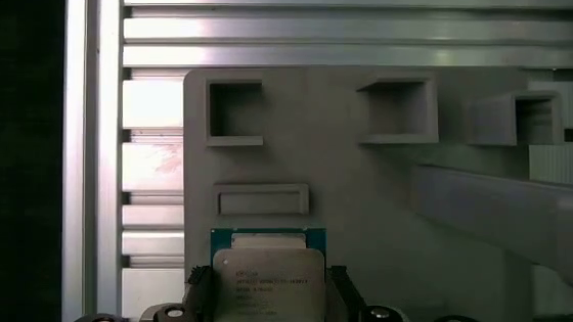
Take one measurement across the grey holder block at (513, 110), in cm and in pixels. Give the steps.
Physical size ≈ 2.8 cm
Endpoints: (513, 92), (515, 144)
Size in the image = √((515 - 513)² + (144 - 92)²) = 52 px
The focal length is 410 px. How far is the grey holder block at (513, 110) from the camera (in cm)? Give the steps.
Distance = focal length × physical size / size in the image = 410 × 2.8 / 52 = 22.1 cm
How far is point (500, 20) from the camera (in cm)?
26.4
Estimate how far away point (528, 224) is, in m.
0.144
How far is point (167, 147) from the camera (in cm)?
25.8
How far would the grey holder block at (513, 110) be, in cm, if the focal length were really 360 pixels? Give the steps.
Distance = focal length × physical size / size in the image = 360 × 2.8 / 52 = 19.4 cm
